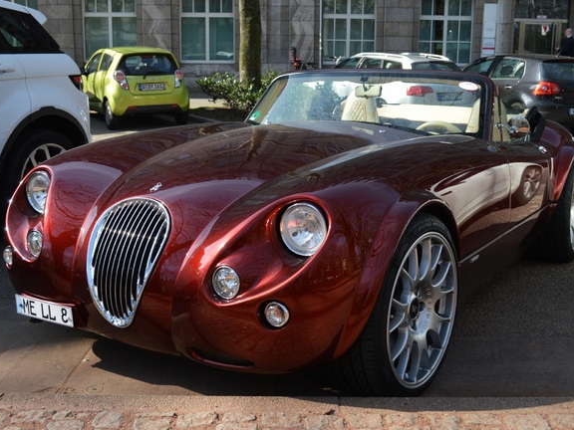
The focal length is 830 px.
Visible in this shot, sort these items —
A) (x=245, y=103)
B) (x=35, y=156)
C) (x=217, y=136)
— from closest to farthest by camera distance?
(x=217, y=136) < (x=35, y=156) < (x=245, y=103)

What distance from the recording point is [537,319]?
4.71 metres

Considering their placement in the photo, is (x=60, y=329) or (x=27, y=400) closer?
(x=27, y=400)

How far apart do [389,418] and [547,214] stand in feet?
8.80

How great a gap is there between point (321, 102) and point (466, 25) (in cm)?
2376

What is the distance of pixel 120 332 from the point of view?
3.42 metres

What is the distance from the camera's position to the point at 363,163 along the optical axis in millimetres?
3639

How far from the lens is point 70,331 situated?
4276 mm

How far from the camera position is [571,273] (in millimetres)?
5643

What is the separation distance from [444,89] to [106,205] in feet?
7.53

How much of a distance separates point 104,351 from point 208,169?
1.06 metres

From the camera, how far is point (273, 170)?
3.70m

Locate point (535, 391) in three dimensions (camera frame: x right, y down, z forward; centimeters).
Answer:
(111, 79, 370)

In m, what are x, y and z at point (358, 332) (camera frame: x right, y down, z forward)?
(0.27, 0.45, 3.17)

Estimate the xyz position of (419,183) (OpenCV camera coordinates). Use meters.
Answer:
(0.57, -0.14, 3.59)

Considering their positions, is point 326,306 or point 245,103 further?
point 245,103

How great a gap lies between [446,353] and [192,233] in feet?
4.37

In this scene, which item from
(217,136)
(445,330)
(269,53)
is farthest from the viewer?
(269,53)

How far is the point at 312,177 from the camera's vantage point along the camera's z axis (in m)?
3.47

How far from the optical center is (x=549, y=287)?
5.34 metres

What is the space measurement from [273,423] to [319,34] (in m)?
24.0

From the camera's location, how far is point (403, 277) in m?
3.43

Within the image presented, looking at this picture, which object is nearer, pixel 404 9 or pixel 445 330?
pixel 445 330
